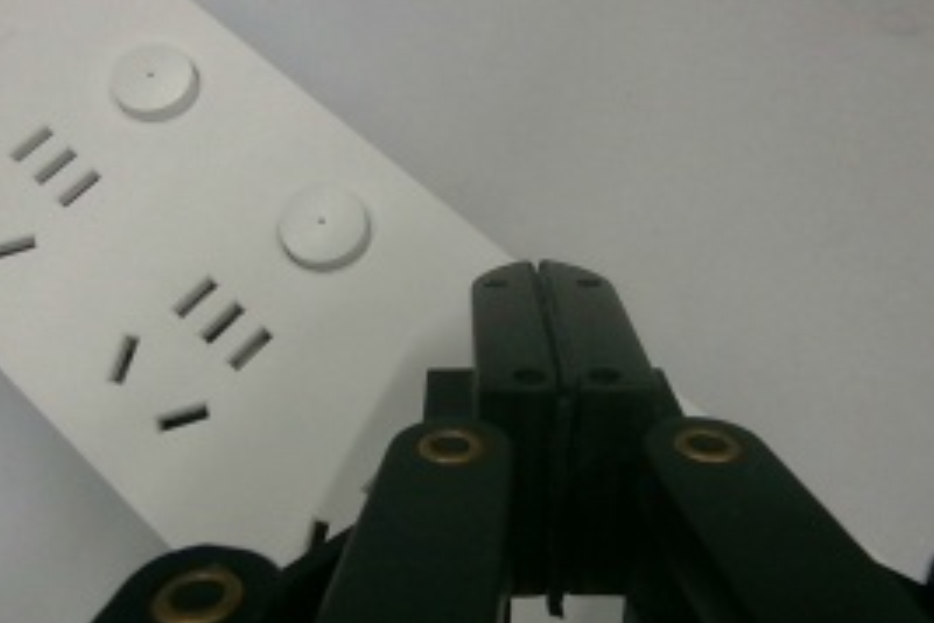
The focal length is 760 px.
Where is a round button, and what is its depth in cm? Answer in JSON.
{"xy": [323, 222], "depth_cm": 12.4}
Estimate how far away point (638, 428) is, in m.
0.082
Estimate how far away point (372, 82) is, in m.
0.170
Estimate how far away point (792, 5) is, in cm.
17.9
